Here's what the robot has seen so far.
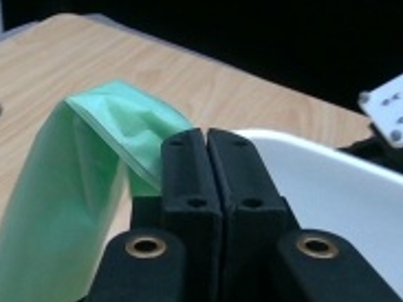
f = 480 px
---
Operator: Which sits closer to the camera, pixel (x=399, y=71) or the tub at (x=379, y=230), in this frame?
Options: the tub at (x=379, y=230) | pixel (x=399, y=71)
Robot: the tub at (x=379, y=230)
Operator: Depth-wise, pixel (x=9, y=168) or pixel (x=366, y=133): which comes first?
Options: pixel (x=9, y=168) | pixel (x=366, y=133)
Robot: pixel (x=9, y=168)
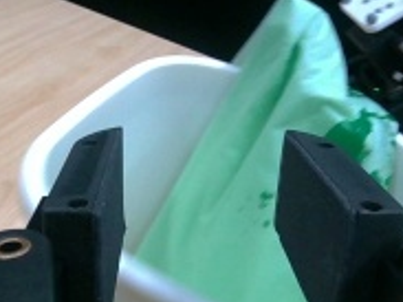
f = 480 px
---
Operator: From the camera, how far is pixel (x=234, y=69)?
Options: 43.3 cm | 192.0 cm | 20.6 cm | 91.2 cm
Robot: 20.6 cm
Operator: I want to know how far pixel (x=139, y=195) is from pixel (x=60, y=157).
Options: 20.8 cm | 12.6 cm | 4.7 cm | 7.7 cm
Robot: 7.7 cm
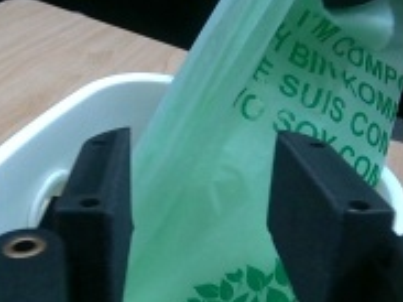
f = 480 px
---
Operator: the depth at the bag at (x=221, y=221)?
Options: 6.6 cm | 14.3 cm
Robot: 14.3 cm
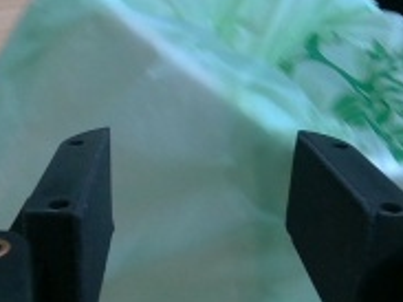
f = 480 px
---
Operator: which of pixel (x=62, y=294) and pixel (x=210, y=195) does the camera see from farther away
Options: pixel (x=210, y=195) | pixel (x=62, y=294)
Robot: pixel (x=210, y=195)
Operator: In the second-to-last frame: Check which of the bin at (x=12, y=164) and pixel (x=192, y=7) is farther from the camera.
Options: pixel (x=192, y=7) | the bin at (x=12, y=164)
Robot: pixel (x=192, y=7)
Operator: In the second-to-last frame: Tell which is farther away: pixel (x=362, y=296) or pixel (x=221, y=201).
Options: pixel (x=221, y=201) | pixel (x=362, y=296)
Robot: pixel (x=221, y=201)
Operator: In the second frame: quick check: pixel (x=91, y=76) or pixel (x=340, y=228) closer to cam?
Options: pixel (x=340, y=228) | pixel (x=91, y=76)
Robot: pixel (x=340, y=228)
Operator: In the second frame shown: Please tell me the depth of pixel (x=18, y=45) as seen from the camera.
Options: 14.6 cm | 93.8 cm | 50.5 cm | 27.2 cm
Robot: 50.5 cm
